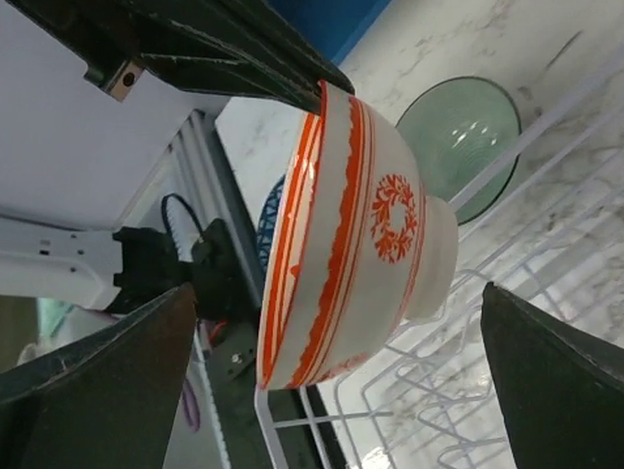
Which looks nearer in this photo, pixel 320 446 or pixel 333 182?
pixel 333 182

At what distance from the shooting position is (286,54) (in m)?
0.18

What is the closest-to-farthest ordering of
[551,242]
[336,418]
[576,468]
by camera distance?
[576,468] → [551,242] → [336,418]

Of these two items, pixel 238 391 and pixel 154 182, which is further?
pixel 154 182

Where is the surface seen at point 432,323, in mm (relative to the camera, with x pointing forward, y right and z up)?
(407, 98, -71)

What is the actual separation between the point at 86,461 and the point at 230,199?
579 mm

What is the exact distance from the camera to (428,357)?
0.40 metres

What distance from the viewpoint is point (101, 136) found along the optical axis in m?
0.77

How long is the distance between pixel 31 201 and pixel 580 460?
34.40 inches

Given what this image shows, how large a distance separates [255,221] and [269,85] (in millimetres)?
428

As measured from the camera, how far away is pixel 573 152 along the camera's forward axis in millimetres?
349

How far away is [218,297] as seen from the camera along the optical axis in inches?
22.66

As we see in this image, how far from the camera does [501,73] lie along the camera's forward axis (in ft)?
1.33

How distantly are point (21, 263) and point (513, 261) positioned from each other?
398 millimetres

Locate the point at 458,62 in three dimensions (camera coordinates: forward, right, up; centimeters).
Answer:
(43.9, 12.9, 15.1)

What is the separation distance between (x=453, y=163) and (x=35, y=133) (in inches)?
23.56

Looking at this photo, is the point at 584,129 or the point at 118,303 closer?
the point at 584,129

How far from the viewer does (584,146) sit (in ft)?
1.13

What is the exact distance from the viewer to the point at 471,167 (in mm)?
396

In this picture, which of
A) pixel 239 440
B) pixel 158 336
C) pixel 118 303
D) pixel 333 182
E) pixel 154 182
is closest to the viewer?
pixel 158 336

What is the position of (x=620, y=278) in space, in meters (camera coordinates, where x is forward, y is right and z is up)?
(0.311, 0.196, -0.028)

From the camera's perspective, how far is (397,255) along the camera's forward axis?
0.15m
